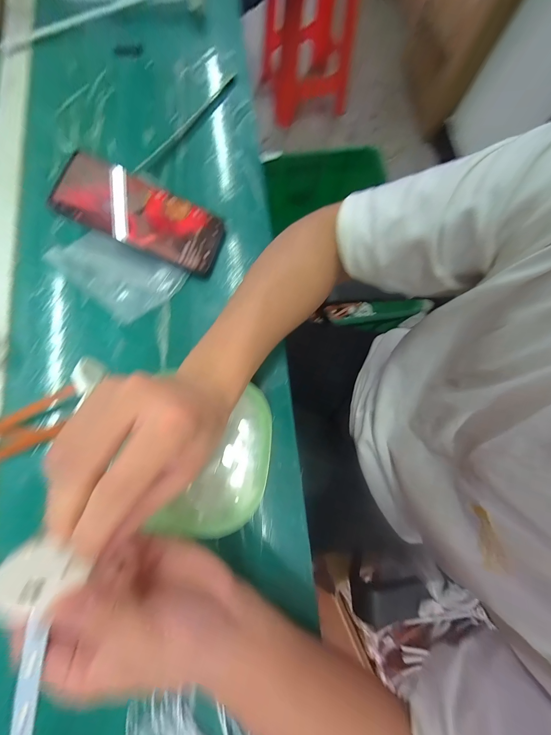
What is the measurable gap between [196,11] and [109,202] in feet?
1.20

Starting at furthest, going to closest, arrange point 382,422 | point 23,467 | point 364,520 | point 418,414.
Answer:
point 364,520 > point 382,422 > point 418,414 > point 23,467

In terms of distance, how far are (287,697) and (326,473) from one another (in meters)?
0.49

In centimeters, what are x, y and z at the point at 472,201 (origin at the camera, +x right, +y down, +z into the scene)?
(13.8, -11.6, 17.6)

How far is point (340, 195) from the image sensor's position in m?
0.97

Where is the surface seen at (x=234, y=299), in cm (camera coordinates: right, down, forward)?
(-3.9, -6.5, 23.9)

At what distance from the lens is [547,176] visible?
5.84 inches

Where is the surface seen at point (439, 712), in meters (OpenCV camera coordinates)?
(0.127, 0.268, 0.194)

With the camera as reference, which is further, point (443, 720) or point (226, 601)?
point (443, 720)

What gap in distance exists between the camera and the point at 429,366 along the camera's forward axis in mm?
286

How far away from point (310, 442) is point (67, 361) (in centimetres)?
54.3

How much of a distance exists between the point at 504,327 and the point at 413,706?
31.9 centimetres

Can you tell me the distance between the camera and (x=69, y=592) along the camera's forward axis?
112 millimetres

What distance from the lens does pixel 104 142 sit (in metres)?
0.33

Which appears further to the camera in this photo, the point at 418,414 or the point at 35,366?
the point at 418,414

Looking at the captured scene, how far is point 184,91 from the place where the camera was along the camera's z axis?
0.35 metres

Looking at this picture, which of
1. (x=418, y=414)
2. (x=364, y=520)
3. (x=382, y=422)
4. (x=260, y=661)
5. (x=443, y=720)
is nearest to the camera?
(x=260, y=661)

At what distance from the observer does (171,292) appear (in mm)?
286

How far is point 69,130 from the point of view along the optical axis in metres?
0.33

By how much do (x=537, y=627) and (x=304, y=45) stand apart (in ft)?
7.57

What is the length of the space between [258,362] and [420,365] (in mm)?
200

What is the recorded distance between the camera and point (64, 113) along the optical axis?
335mm
